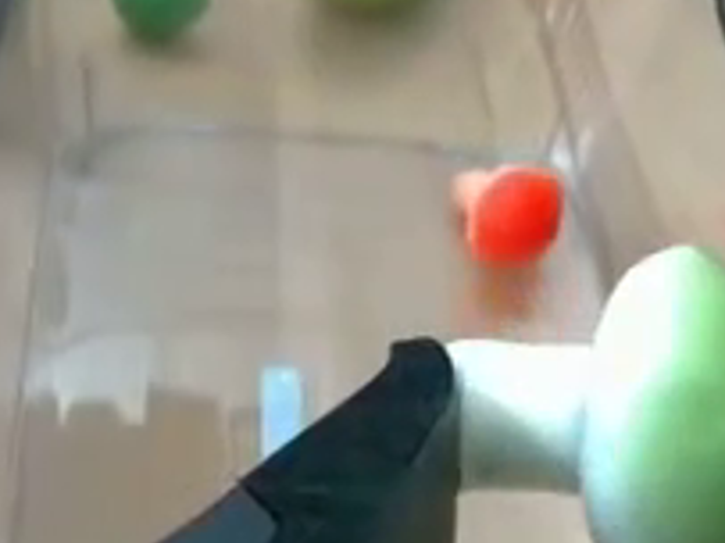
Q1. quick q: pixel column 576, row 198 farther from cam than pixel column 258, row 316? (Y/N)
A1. Y

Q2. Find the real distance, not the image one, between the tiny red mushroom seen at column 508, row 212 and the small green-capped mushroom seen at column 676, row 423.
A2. 22.0cm

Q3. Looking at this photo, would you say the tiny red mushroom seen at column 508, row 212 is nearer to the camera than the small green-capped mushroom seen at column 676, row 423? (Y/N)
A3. N

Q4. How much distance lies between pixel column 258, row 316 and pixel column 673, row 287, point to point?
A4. 20.7cm

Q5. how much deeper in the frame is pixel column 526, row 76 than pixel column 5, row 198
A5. 8.5cm

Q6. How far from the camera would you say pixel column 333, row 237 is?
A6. 32.2cm

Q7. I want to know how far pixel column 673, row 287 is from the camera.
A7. 9.6cm

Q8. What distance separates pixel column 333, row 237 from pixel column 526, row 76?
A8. 11.3cm

